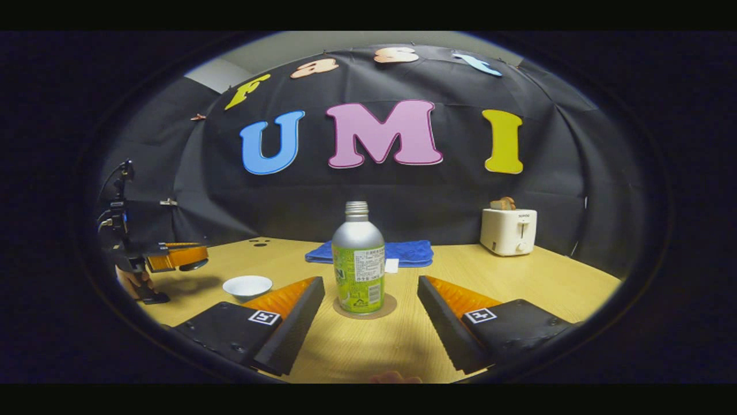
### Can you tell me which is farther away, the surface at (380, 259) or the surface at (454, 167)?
The surface at (454, 167).

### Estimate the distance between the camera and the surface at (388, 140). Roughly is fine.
21 inches.

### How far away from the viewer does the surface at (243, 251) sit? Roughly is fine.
21 inches.

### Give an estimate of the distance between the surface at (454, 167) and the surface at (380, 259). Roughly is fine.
18 inches.

